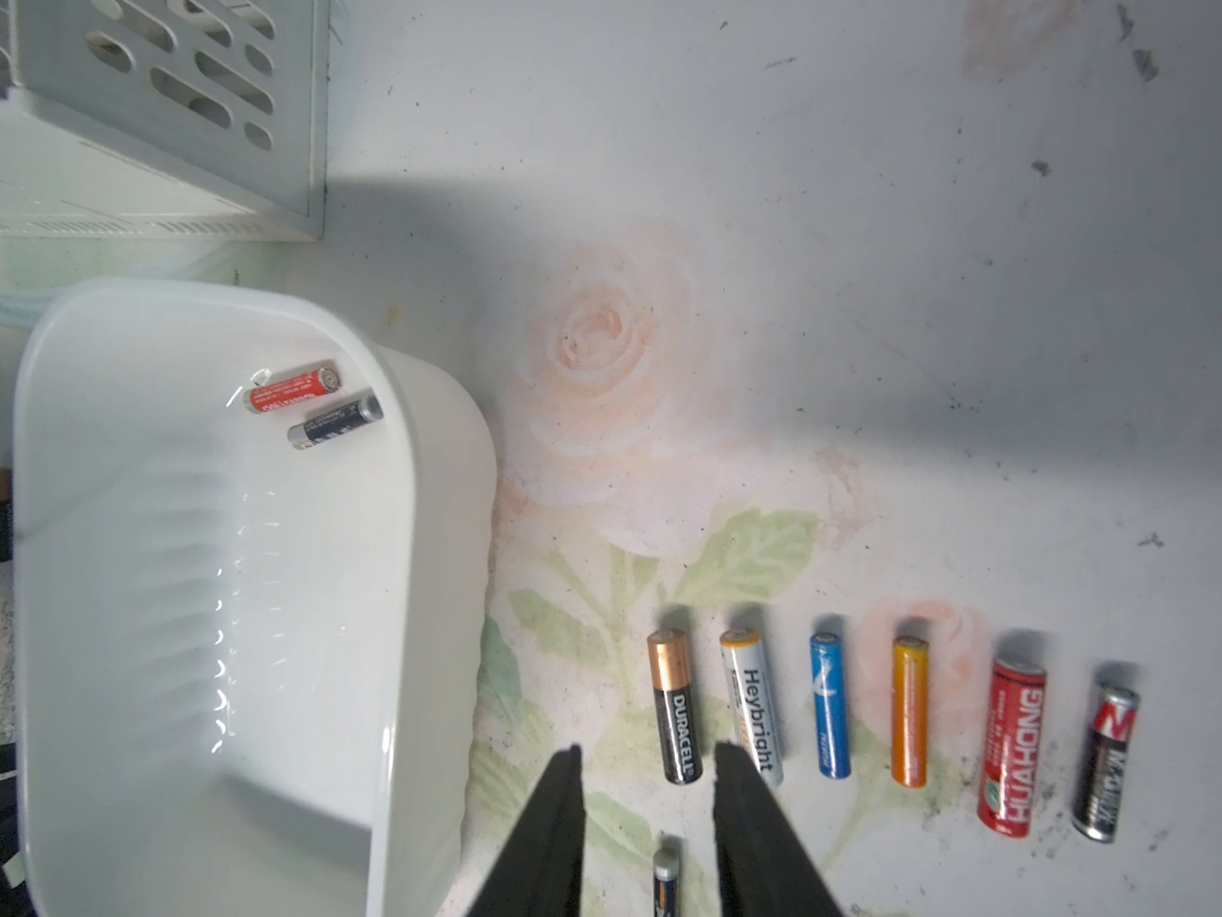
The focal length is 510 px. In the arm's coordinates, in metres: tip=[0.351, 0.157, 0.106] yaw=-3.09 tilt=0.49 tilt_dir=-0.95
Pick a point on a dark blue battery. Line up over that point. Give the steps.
Dark blue battery: pixel (829, 695)
Where the gripper would land: (707, 608)
Gap right in the image ≈ 0.041 m
Gap up in the image ≈ -0.021 m
Image right, in the arm's axes = (cos(yaw), sin(yaw)) = (cos(-3.09), sin(-3.09)) = (-0.999, -0.052)
Image up, in the arm's axes = (-sin(yaw), cos(yaw)) = (0.052, -0.999)
Move = gap right × image right + gap up × image up = 0.041 × (-0.999, -0.052) + (-0.021) × (0.052, -0.999) = (-0.042, 0.019) m
Target = tip + move = (0.351, 0.157) + (-0.042, 0.019) = (0.309, 0.176) m
Length of the move = √((-0.042)² + 0.019²) = 0.046 m
Already lined up (within 0.02 m)? 0.046 ≥ 0.02, so no
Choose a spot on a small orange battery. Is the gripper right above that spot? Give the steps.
Small orange battery: pixel (911, 651)
Where the gripper would land: (707, 608)
Gap right in the image ≈ 0.065 m
Gap up in the image ≈ -0.005 m
Image right, in the arm's axes = (cos(yaw), sin(yaw)) = (cos(-3.09), sin(-3.09)) = (-0.999, -0.052)
Image up, in the arm's axes = (-sin(yaw), cos(yaw)) = (0.052, -0.999)
Move = gap right × image right + gap up × image up = 0.065 × (-0.999, -0.052) + (-0.005) × (0.052, -0.999) = (-0.065, 0.002) m
Target = tip + move = (0.351, 0.157) + (-0.065, 0.002) = (0.286, 0.159) m
Length of the move = √((-0.065)² + 0.002²) = 0.065 m
Lined up (within 0.02 m)? 0.065 ≥ 0.02, so no
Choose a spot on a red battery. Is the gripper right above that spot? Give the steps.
Red battery: pixel (315, 383)
Where the gripper would land: (707, 608)
Gap right in the image ≈ -0.161 m
Gap up in the image ≈ 0.077 m
Image right, in the arm's axes = (cos(yaw), sin(yaw)) = (cos(-3.09), sin(-3.09)) = (-0.999, -0.052)
Image up, in the arm's axes = (-sin(yaw), cos(yaw)) = (0.052, -0.999)
Move = gap right × image right + gap up × image up = -0.161 × (-0.999, -0.052) + 0.077 × (0.052, -0.999) = (0.165, -0.069) m
Target = tip + move = (0.351, 0.157) + (0.165, -0.069) = (0.516, 0.088) m
Length of the move = √(0.165² + (-0.069)²) = 0.179 m
Lined up (within 0.02 m)? 0.179 ≥ 0.02, so no
